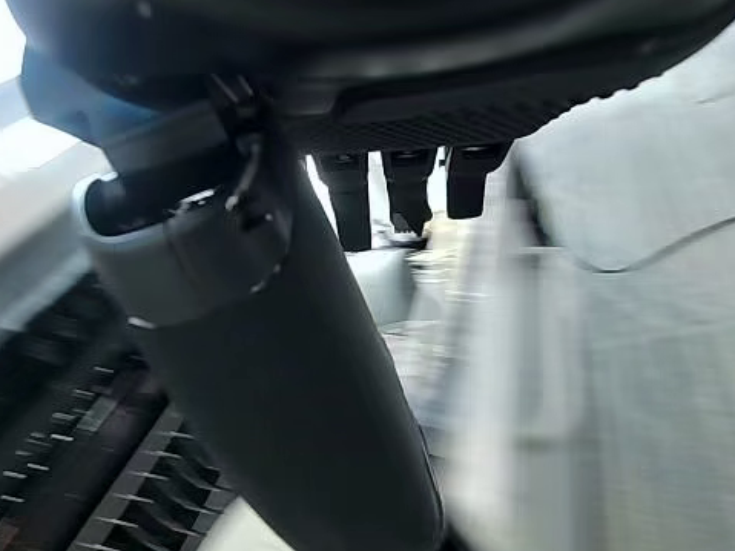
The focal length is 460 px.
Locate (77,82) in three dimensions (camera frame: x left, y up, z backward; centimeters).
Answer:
(3.6, 2.4, -5.5)

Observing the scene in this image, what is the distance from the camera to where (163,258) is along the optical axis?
59 mm

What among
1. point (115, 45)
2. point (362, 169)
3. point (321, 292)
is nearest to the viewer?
point (115, 45)

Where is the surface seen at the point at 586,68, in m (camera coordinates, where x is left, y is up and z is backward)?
(-0.026, 0.025, -0.056)

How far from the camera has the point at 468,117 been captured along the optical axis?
0.07m

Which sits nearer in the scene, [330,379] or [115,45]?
[115,45]

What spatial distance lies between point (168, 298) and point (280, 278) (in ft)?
0.05

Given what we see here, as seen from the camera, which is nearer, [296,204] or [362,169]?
[296,204]

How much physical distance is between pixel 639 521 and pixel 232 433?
0.75 meters

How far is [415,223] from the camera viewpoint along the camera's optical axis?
0.15 m

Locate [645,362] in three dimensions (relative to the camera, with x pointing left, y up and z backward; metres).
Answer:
(-0.462, -0.145, -0.807)

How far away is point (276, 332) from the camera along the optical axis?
0.07m

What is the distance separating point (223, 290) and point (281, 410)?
2.5cm

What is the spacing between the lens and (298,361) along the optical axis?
0.242 ft

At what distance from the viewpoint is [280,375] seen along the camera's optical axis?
0.07 meters

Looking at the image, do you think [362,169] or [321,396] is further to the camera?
[362,169]

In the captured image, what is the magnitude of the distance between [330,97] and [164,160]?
0.02 m

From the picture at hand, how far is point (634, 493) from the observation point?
0.67 metres

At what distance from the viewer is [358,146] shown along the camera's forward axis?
0.08m

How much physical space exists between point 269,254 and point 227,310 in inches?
0.40

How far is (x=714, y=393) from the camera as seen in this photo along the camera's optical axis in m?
0.72

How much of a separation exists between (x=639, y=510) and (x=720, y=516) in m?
0.09

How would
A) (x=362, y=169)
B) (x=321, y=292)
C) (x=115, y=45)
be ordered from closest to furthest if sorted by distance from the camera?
(x=115, y=45) < (x=321, y=292) < (x=362, y=169)
